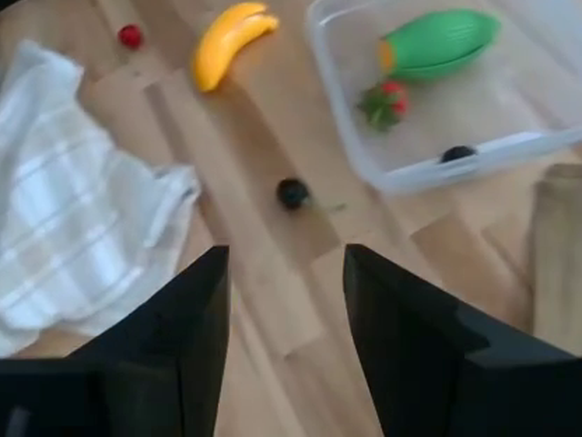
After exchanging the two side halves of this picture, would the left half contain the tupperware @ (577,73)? yes
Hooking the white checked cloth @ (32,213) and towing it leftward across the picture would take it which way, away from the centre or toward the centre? away from the centre
